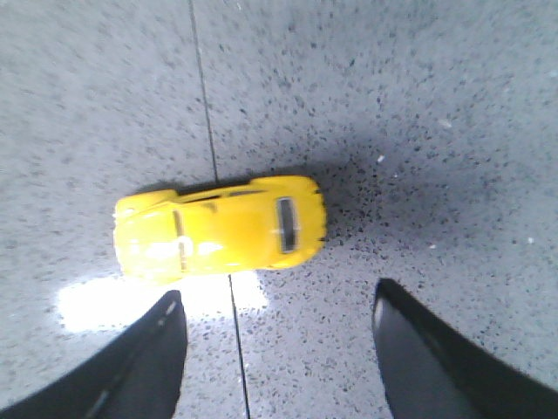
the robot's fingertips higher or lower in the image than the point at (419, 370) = higher
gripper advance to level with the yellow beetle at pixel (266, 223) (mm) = 80
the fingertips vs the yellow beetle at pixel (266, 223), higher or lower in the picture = lower
